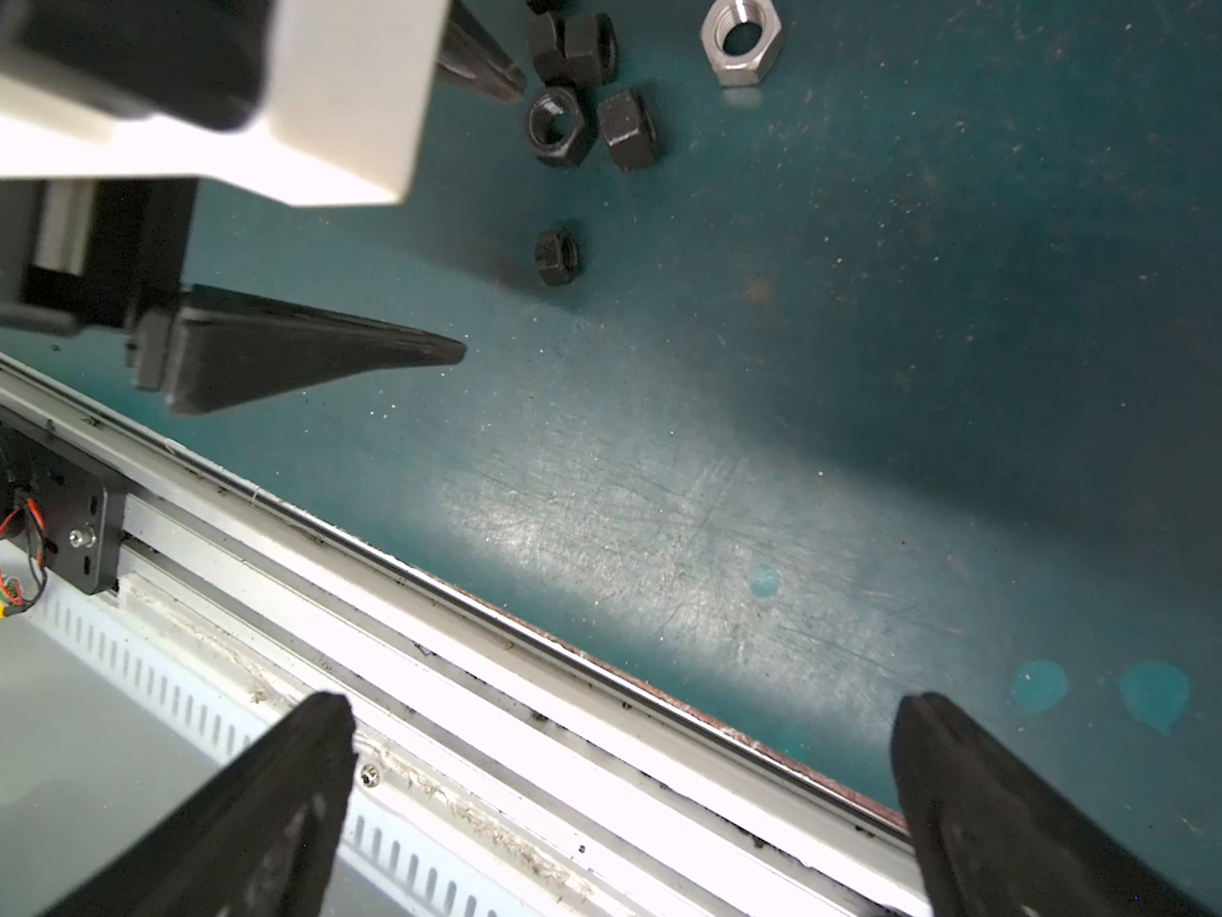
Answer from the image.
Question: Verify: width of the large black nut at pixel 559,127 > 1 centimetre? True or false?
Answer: True

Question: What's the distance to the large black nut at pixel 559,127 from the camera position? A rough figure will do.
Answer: Approx. 0.22 metres

